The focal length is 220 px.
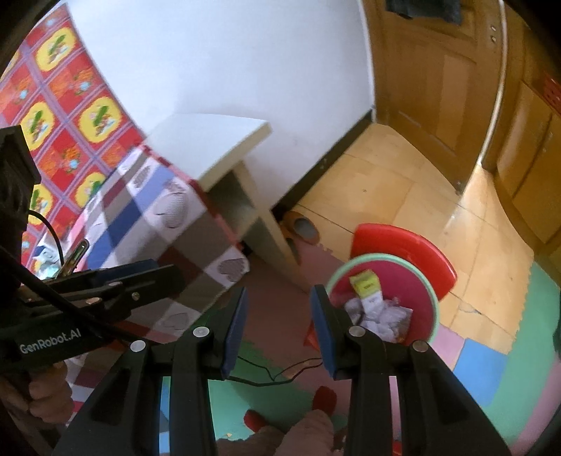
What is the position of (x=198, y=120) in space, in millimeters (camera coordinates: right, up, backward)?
(-175, 243, -386)

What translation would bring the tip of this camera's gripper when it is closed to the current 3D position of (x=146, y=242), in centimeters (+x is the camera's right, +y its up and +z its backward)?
(-17.6, 2.8, -11.1)

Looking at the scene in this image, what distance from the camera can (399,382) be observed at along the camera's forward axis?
0.06 m

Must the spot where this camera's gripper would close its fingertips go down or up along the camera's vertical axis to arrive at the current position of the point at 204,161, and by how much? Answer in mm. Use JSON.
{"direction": "up", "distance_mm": 143}

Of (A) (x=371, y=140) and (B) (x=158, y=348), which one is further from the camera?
(A) (x=371, y=140)

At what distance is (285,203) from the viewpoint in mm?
1115

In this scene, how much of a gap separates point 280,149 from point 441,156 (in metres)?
0.95

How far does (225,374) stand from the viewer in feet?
0.22

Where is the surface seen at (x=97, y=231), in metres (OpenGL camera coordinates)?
(-0.342, 0.007, -0.295)

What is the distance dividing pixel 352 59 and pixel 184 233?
1.33m

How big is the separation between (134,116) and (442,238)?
130.8 cm

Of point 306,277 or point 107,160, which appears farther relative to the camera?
point 306,277

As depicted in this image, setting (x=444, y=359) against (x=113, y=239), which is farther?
(x=444, y=359)

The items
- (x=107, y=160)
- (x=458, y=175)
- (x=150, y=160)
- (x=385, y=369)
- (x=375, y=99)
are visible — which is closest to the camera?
(x=385, y=369)

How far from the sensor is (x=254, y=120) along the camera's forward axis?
0.31 meters

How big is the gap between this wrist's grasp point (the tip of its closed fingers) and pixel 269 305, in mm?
853

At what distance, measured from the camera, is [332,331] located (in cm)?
7.9

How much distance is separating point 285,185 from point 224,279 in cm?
78.5

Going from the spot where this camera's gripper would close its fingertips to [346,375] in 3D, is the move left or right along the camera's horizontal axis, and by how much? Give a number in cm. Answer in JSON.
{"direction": "right", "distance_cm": 2.3}

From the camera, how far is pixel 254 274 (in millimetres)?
1034

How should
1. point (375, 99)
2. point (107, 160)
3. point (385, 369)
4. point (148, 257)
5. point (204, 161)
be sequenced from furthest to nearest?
point (375, 99) > point (107, 160) > point (204, 161) > point (148, 257) > point (385, 369)

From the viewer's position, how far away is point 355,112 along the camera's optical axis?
1.20 meters

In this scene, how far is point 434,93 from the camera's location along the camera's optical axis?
0.74 metres

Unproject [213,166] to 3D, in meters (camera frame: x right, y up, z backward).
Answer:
(-0.092, 0.093, -0.272)

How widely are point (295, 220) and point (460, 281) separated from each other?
86.7 centimetres

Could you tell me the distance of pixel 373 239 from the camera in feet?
1.54

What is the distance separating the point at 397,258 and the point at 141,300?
1.478 feet
